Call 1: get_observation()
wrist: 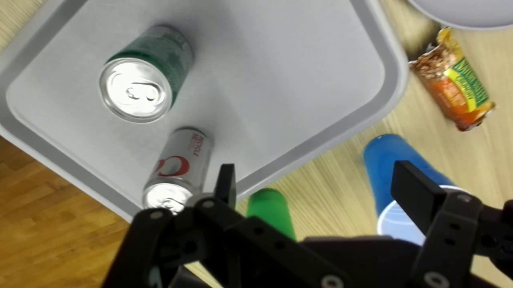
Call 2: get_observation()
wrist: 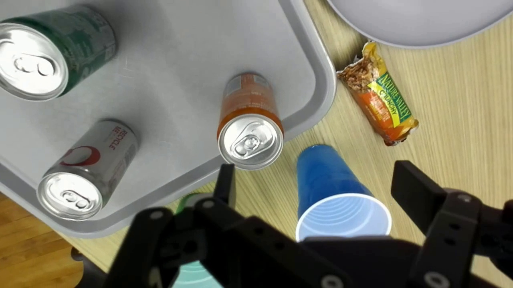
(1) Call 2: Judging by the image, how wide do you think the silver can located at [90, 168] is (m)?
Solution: 0.057 m
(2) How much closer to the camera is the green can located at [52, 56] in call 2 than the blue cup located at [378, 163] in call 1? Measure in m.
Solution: 0.139 m
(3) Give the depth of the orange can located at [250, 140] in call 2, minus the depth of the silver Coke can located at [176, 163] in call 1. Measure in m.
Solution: -0.055 m
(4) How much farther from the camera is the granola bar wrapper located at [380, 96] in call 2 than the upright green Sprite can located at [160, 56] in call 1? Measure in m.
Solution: 0.090 m
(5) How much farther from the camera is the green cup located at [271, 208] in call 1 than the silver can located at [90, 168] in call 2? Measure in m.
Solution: 0.125 m
